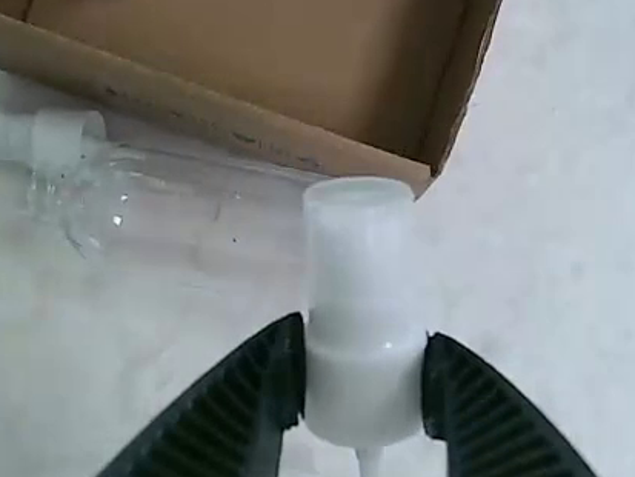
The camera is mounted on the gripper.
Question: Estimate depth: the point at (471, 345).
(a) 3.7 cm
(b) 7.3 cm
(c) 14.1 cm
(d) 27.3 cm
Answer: d

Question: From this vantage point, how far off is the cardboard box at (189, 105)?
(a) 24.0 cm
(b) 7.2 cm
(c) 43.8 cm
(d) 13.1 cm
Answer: a

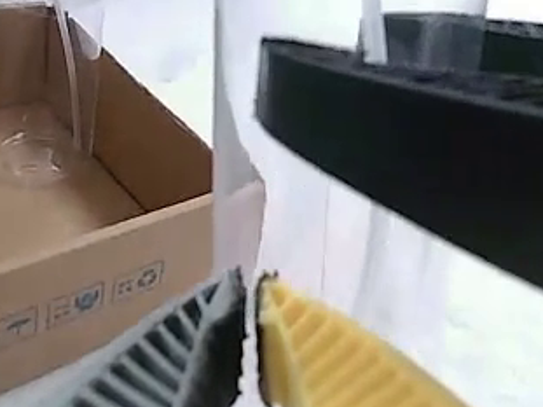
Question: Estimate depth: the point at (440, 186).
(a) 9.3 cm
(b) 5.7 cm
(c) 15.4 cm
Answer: a

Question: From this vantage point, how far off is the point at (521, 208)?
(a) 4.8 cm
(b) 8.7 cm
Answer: b

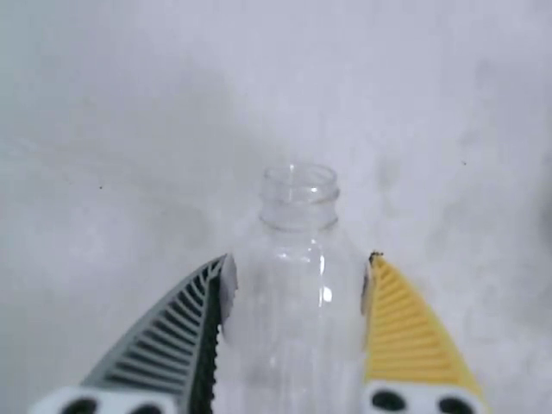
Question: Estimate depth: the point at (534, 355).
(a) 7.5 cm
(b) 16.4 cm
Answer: b

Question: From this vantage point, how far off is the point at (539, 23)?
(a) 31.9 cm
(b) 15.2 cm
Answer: b

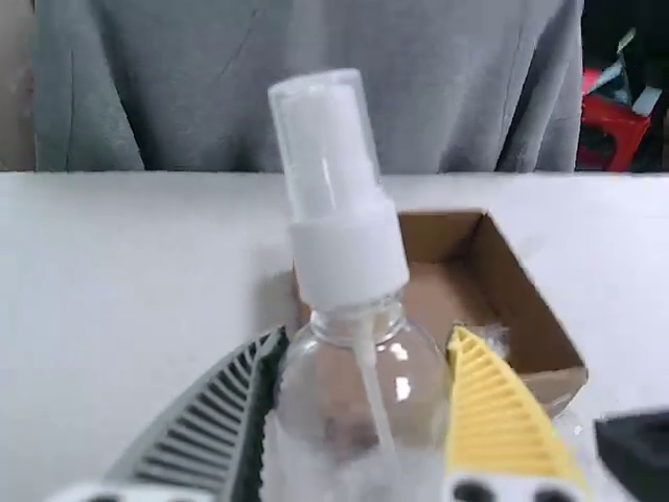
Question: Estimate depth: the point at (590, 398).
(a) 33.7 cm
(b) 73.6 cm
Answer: a

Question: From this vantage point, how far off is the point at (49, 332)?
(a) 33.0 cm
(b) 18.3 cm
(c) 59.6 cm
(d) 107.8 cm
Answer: a

